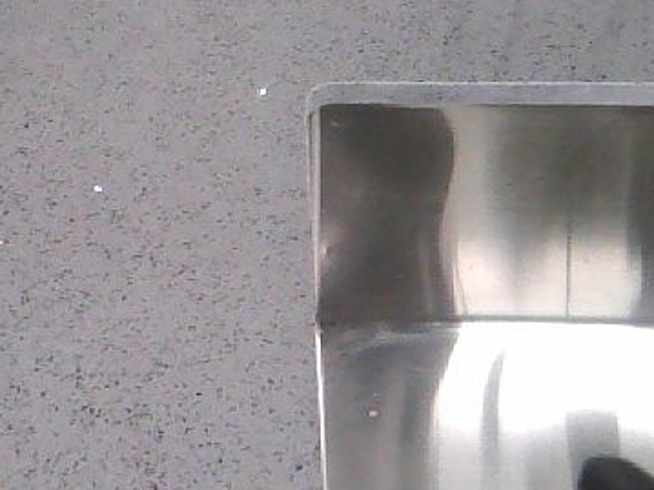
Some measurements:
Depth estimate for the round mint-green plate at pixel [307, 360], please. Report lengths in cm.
I can't tell, because I don't see any round mint-green plate.
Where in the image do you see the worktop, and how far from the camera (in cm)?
[39, 215], 40.2 centimeters
